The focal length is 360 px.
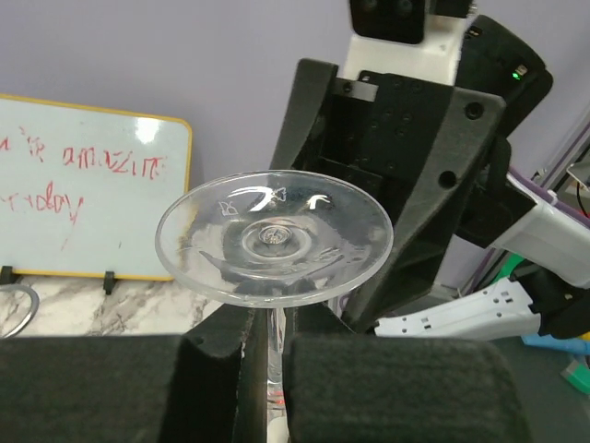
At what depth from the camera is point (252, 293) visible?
0.092m

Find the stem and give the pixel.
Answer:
[275, 337]

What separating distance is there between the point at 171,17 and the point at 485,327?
0.626m

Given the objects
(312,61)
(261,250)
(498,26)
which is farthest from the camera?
(498,26)

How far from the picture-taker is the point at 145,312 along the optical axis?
0.600 m

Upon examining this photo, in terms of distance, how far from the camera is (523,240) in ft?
1.092

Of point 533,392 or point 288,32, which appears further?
point 533,392

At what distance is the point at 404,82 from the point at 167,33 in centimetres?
52.5

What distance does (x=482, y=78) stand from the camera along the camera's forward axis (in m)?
0.226

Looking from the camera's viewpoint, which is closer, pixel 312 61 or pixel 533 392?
pixel 312 61

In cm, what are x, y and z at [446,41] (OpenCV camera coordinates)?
(7.5, -9.3, 18.1)

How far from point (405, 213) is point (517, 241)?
0.776ft

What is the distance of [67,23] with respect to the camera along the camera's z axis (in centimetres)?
58.1

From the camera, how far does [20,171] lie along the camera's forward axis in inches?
22.36

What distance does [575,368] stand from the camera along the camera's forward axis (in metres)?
0.678

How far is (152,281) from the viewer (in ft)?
2.126

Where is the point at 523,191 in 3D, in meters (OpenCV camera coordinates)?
(0.182, -0.028, 0.290)

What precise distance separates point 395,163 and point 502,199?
139mm
